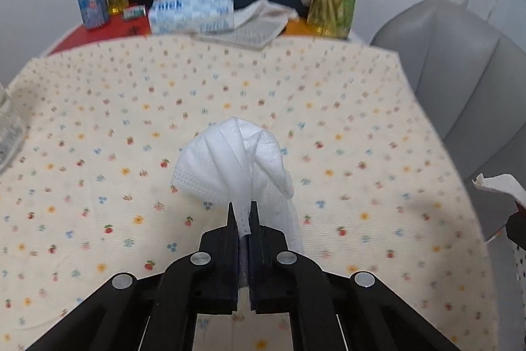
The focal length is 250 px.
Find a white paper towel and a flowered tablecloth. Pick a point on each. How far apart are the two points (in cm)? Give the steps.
White paper towel: at (236, 154), depth ≈ 13.2 cm
Flowered tablecloth: at (76, 171), depth ≈ 20.1 cm
Offset in the image plane ≈ 15.3 cm
Depth offset = 20.1 − 13.2 = 6.9 cm
Total distance = √(offset in the image plane² + depth offset²) = √(15.3² + 6.9²) = 16.8 cm
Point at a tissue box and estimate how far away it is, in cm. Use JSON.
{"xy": [191, 11], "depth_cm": 35.5}
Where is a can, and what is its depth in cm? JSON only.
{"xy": [93, 3], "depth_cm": 40.6}
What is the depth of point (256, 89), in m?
0.287
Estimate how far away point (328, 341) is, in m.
0.043
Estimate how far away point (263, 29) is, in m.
0.409
